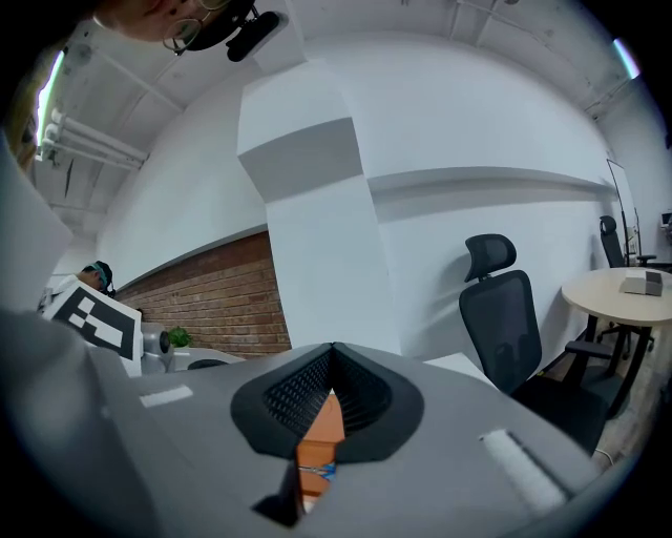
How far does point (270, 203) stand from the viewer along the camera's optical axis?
0.590 metres

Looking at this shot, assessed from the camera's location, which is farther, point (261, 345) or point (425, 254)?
point (261, 345)

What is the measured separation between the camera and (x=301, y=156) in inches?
18.47

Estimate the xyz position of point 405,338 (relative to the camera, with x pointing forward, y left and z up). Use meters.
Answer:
(0.707, -0.343, -0.354)

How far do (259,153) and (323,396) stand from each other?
2.107 ft

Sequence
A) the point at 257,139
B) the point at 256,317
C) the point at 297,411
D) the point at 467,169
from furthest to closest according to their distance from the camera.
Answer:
1. the point at 256,317
2. the point at 467,169
3. the point at 257,139
4. the point at 297,411

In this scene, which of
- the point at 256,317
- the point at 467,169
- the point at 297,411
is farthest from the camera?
the point at 256,317

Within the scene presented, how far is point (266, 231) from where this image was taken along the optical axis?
794 millimetres

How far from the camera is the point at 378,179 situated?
1.864ft

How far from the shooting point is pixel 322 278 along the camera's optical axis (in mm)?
563

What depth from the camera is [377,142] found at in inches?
21.48

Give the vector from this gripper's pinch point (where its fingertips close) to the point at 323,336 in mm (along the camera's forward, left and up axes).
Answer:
(462, 39, -210)

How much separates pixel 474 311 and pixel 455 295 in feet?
0.690

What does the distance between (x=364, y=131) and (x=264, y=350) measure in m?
1.224

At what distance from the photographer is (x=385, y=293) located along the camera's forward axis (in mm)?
531

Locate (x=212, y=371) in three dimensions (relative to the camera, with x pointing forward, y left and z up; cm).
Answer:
(5.3, 5.5, -4.7)

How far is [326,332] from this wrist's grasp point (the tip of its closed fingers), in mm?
500

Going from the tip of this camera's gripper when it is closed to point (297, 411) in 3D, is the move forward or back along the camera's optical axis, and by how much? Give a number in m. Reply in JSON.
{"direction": "back", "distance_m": 0.041}

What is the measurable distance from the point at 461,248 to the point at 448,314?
331 mm

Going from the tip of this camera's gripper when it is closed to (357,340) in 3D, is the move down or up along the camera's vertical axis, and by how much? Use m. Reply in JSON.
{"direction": "down", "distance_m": 0.218}

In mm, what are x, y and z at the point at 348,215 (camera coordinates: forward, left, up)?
(544, -42, 180)

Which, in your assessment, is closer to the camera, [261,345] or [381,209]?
[381,209]

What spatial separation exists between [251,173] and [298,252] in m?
0.346

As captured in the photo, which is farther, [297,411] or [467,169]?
[467,169]

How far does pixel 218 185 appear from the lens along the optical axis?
2.283 feet

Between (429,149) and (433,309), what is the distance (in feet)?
2.357

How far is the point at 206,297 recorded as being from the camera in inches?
34.60
